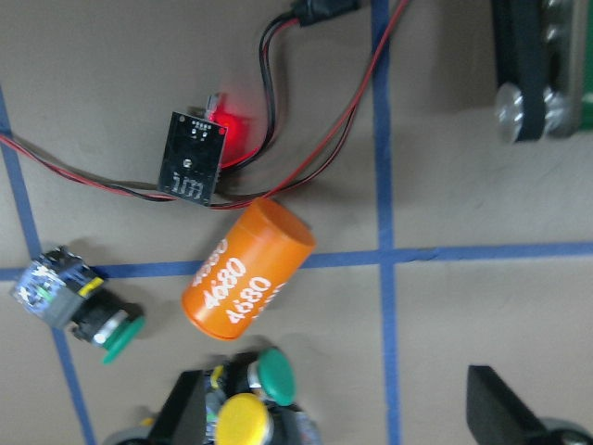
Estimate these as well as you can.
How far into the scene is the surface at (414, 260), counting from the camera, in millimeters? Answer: The camera is 277 millimeters from the surface at (414, 260).
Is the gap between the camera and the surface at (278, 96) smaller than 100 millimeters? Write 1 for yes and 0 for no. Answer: 0
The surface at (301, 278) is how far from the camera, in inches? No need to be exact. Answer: The depth is 11 inches.
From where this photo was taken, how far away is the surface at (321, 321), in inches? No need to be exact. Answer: 12 inches or so.
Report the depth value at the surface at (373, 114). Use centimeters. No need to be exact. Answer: Its depth is about 25 centimeters.
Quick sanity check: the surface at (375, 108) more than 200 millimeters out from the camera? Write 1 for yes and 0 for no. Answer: 1
